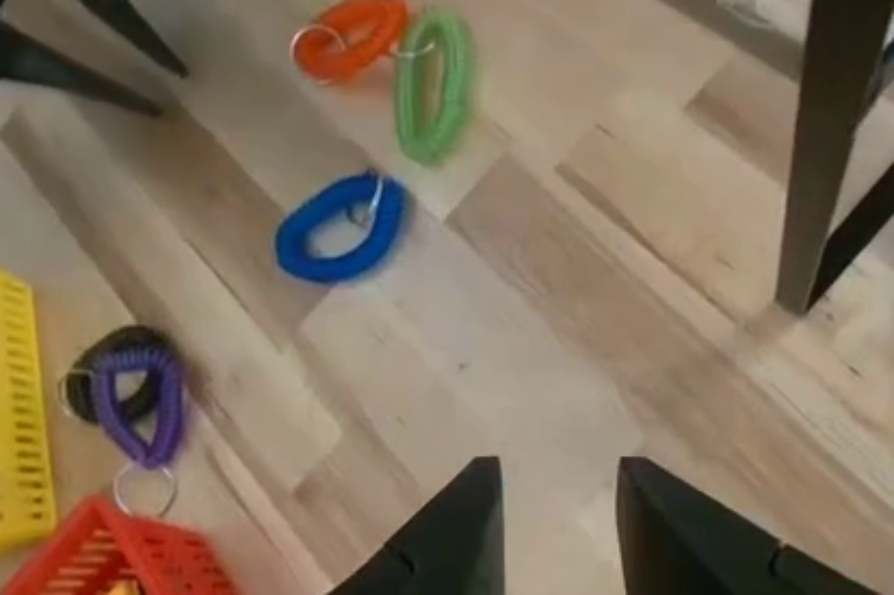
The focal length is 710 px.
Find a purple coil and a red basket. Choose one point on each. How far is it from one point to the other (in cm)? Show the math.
Purple coil: at (141, 360), depth ≈ 30.4 cm
Red basket: at (109, 546), depth ≈ 26.7 cm
Offset in the image plane ≈ 7.2 cm
Depth offset = 30.4 − 26.7 = 3.7 cm
Distance = √(offset in the image plane² + depth offset²) = √(7.2² + 3.7²) = 8.1 cm
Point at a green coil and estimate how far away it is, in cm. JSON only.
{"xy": [431, 133], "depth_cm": 29.1}
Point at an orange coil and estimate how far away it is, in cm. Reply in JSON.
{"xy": [373, 14], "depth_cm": 30.2}
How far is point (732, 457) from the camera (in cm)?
23.7
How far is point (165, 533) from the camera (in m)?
0.271
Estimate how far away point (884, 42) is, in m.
0.099
